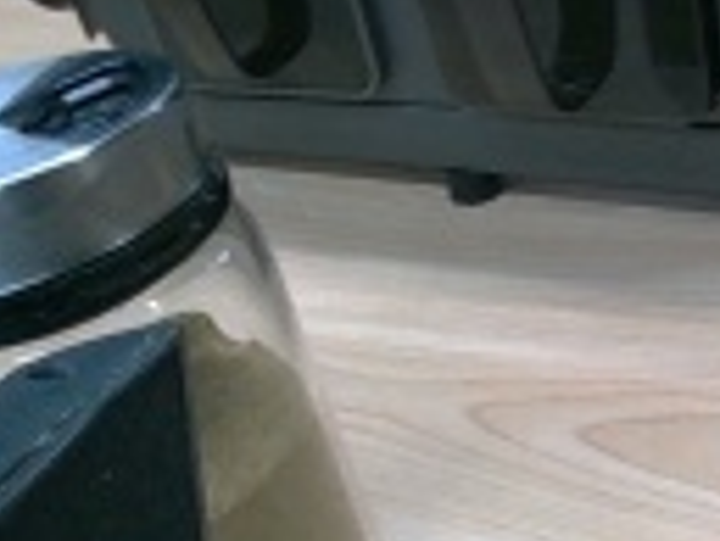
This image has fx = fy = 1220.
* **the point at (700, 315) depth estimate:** 25.4 centimeters
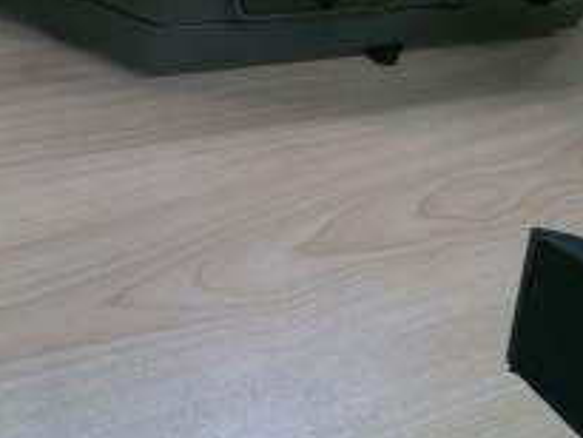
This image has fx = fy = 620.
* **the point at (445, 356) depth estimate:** 19.2 centimeters
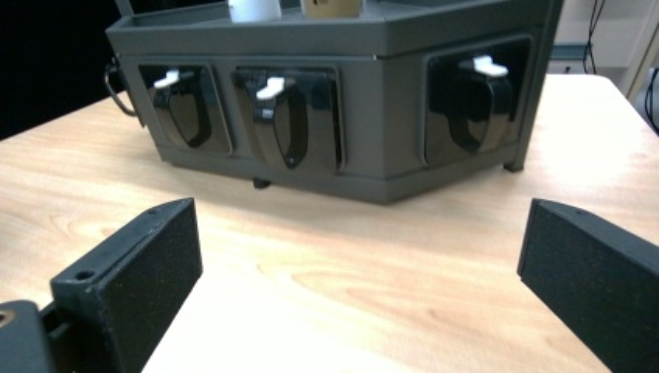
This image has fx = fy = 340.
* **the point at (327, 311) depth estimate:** 18.4 centimeters
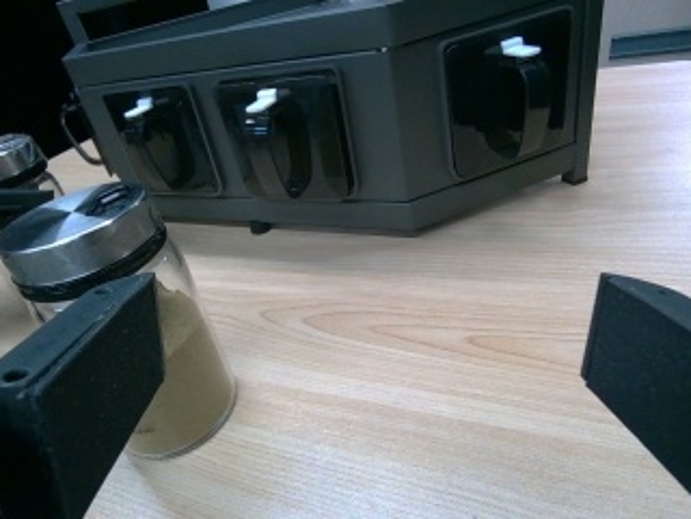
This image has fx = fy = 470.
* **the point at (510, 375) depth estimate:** 18.9 centimeters
